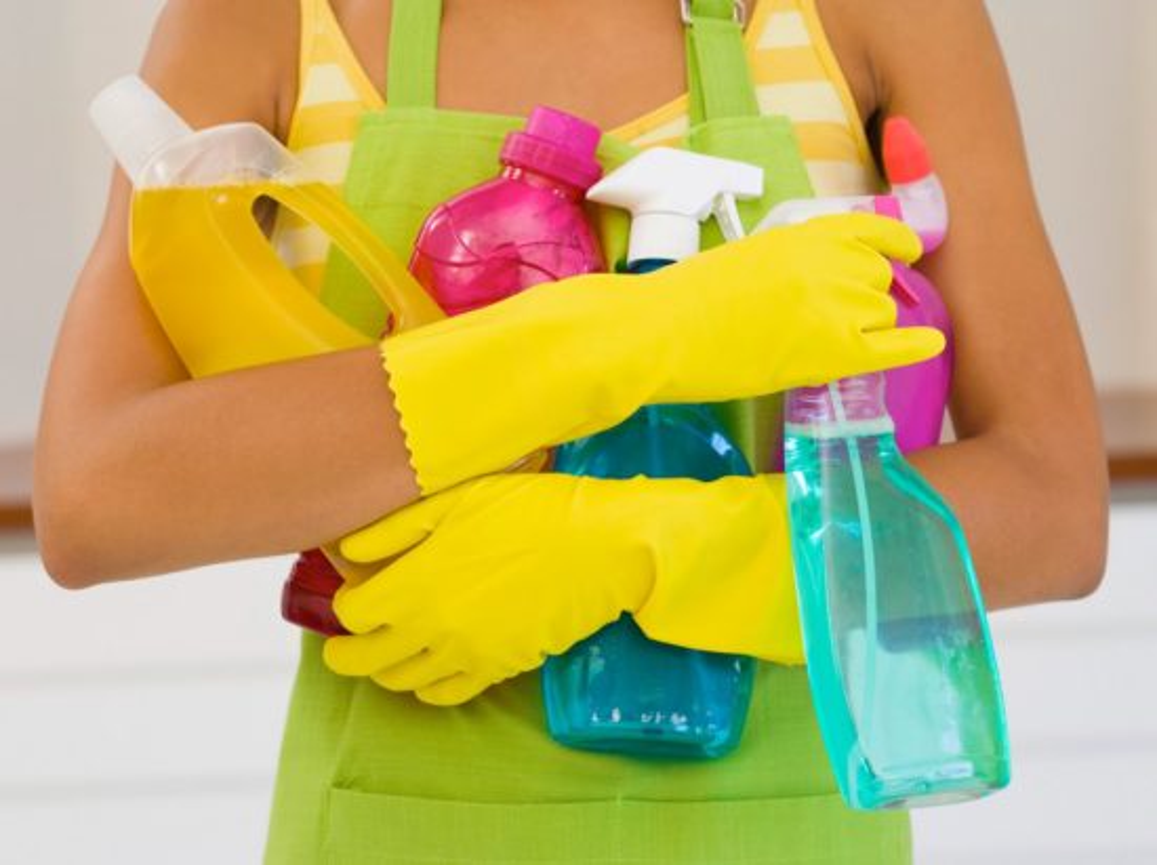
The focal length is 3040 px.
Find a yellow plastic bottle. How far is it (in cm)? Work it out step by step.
Position in the image: (230, 240)
Opposite edges: (95, 106), (356, 346)
Size in the image = sqrt((356 - 95)^2 + (346 - 106)^2) = 355 px
True size ≈ 15.7 cm
Depth = focal length * true size / size in the image = 3040 * 15.7 / 355 = 134.4 cm
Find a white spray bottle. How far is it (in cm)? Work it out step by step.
Position in the image: (657, 445)
Opposite edges: (640, 752), (674, 150)
Size in the image = sqrt((674 - 640)^2 + (752 - 150)^2) = 603 px
True size ≈ 26.7 cm
Depth = focal length * true size / size in the image = 3040 * 26.7 / 603 = 134.6 cm
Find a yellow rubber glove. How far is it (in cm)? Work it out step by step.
Position in the image: (653, 342)
Opposite edges: (400, 409), (918, 253)
Size in the image = sqrt((918 - 400)^2 + (409 - 253)^2) = 541 px
True size ≈ 23.0 cm
Depth = focal length * true size / size in the image = 3040 * 23.0 / 541 = 129.2 cm
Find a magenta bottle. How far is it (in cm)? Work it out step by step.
Position in the image: (489, 268)
Opposite edges: (287, 617), (573, 116)
Size in the image = sqrt((573 - 287)^2 + (617 - 116)^2) = 577 px
True size ≈ 25.7 cm
Depth = focal length * true size / size in the image = 3040 * 25.7 / 577 = 135.4 cm
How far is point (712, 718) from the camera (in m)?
1.356
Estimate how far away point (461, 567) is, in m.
1.300
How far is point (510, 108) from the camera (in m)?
1.461
